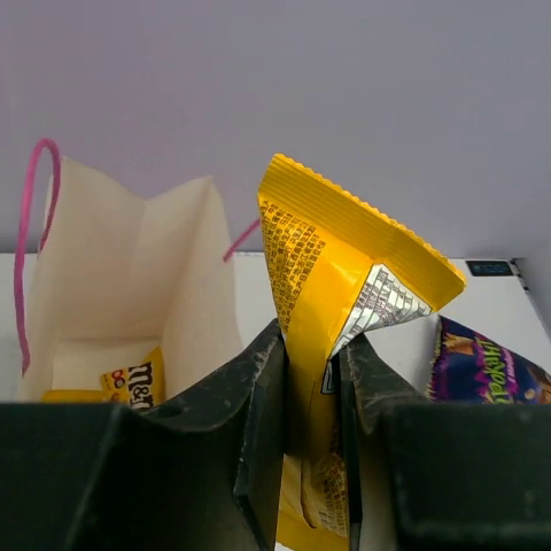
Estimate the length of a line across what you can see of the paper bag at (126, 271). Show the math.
Real span ≈ 12.4 cm
Edge pixels: (35, 271), (233, 271)
Span in the image = 233 − 35 = 198 px
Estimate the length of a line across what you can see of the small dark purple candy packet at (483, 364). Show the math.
Real span ≈ 16.9 cm
Edge pixels: (435, 357), (550, 376)
Span in the image = √((550 − 435)² + (376 − 357)²) = 117 px
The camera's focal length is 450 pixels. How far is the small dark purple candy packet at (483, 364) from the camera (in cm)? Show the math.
Distance from the camera = focal length × real span ÷ span in the image = 450 × 16.9 ÷ 117 = 65.0 cm
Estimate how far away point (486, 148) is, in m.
0.57
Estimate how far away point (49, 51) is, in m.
0.34
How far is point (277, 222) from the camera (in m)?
0.12
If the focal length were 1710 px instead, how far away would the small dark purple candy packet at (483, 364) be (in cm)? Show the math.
Distance from the camera = focal length × real span ÷ span in the image = 1710 × 16.9 ÷ 117 = 247.0 cm
